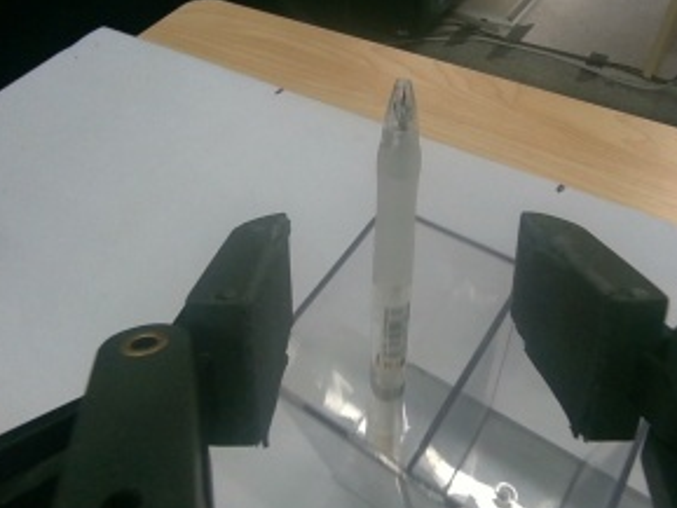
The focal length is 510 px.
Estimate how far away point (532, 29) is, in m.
1.577
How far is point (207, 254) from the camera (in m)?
0.274
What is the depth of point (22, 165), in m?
0.337
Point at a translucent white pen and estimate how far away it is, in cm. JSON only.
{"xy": [399, 132], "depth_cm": 12.5}
